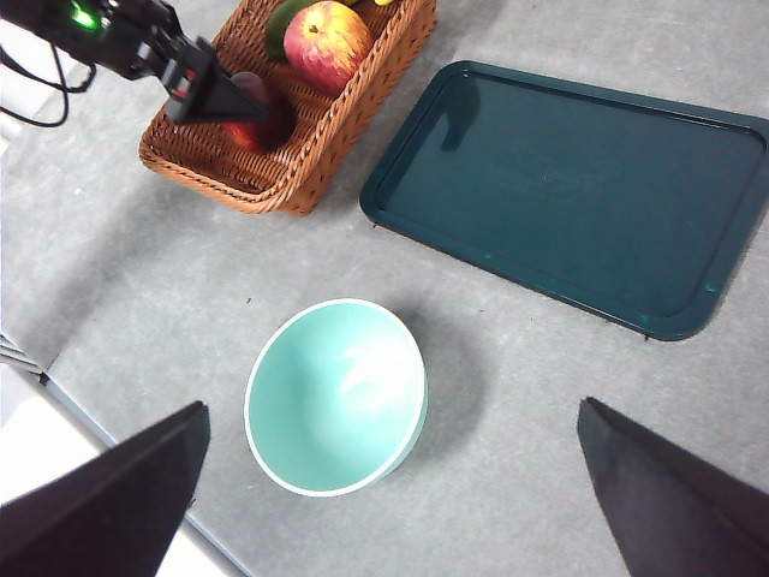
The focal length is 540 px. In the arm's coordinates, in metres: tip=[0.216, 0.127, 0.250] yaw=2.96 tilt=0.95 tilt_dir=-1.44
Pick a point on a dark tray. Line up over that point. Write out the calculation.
Dark tray: at (577, 194)
Where the gripper would land: (550, 525)
Offset right in the image ≈ 0.049 m
Offset up in the image ≈ 0.209 m
Image right, in the arm's axes = (cos(yaw), sin(yaw)) = (cos(2.96), sin(2.96)) = (-0.984, 0.181)
Image up, in the arm's axes = (-sin(yaw), cos(yaw)) = (-0.181, -0.984)
Move = offset right * image right + offset up * image up = 0.049 * (-0.984, 0.181) + 0.209 * (-0.181, -0.984) = (-0.086, -0.197) m
Target = tip + move = (0.216, 0.127) + (-0.086, -0.197) = (0.130, -0.070) m
Distance to move = sqrt((-0.086)^2 + (-0.197)^2) = 0.215 m
Already lined up (within 0.02 m)? 0.215 >= 0.02, so no
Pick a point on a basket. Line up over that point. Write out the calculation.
Basket: at (258, 180)
Where the gripper would land: (550, 525)
Offset right in the image ≈ -0.215 m
Offset up in the image ≈ 0.293 m
Image right, in the arm's axes = (cos(yaw), sin(yaw)) = (cos(2.96), sin(2.96)) = (-0.984, 0.181)
Image up, in the arm's axes = (-sin(yaw), cos(yaw)) = (-0.181, -0.984)
Move = offset right * image right + offset up * image up = -0.215 * (-0.984, 0.181) + 0.293 * (-0.181, -0.984) = (0.159, -0.327) m
Target = tip + move = (0.216, 0.127) + (0.159, -0.327) = (0.375, -0.200) m
Distance to move = sqrt(0.159^2 + (-0.327)^2) = 0.364 m
Already lined up (within 0.02 m)? 0.364 >= 0.02, so no
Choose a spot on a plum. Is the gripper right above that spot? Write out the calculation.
Plum: at (275, 126)
Where the gripper would land: (550, 525)
Offset right in the image ≈ -0.186 m
Offset up in the image ≈ 0.325 m
Image right, in the arm's axes = (cos(yaw), sin(yaw)) = (cos(2.96), sin(2.96)) = (-0.984, 0.181)
Image up, in the arm's axes = (-sin(yaw), cos(yaw)) = (-0.181, -0.984)
Move = offset right * image right + offset up * image up = -0.186 * (-0.984, 0.181) + 0.325 * (-0.181, -0.984) = (0.124, -0.353) m
Target = tip + move = (0.216, 0.127) + (0.124, -0.353) = (0.340, -0.226) m
Distance to move = sqrt(0.124^2 + (-0.353)^2) = 0.374 m
Lined up (within 0.02 m)? 0.374 >= 0.02, so no
